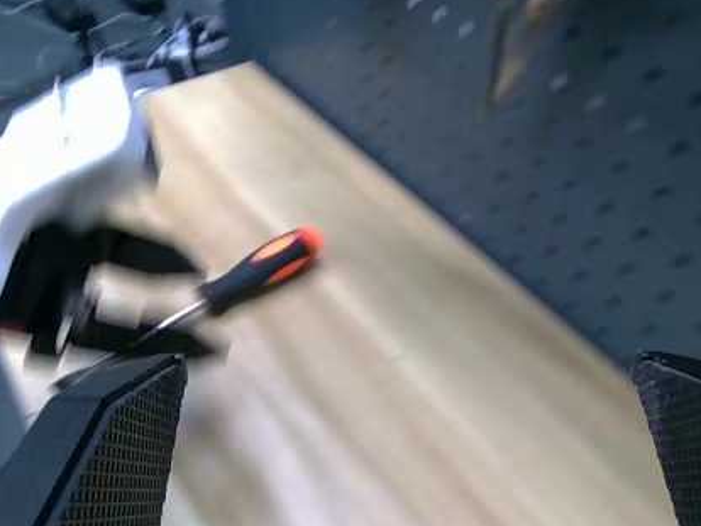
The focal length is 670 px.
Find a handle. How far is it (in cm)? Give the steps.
Position in the image: (280, 261)
Edges: (203, 299), (323, 239)
Size in pixels = sqrt((323 - 203)^2 + (299 - 239)^2) = 134 px
Real size: about 8.9 cm
Depth = focal length * real size / size in pixels = 670 * 8.9 / 134 = 44.5 cm
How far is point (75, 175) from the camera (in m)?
0.228
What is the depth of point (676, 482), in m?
0.093
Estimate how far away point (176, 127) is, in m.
0.553
